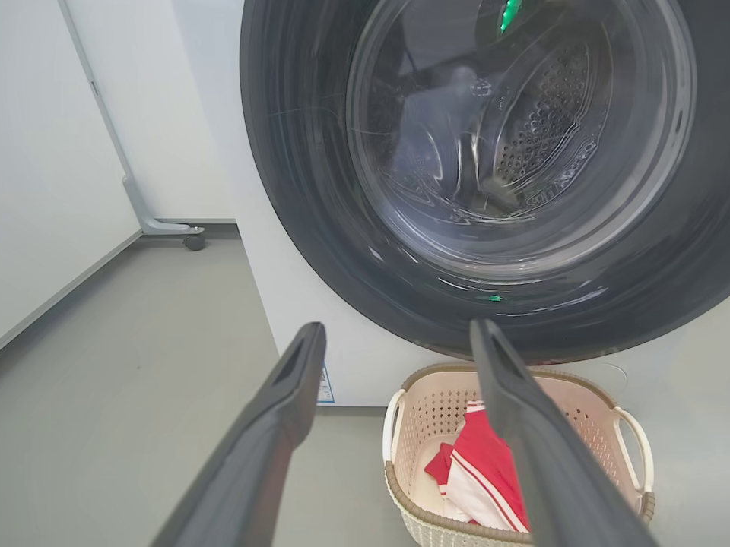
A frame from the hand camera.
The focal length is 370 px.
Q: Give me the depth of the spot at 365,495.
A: The depth of the spot at 365,495 is 50.9 cm.
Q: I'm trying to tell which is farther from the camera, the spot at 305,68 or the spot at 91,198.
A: Of the spot at 305,68 and the spot at 91,198, the one with the larger depth is the spot at 91,198.
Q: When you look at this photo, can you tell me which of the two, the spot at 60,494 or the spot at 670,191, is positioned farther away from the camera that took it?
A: Of the spot at 60,494 and the spot at 670,191, the more distant from the viewpoint is the spot at 60,494.
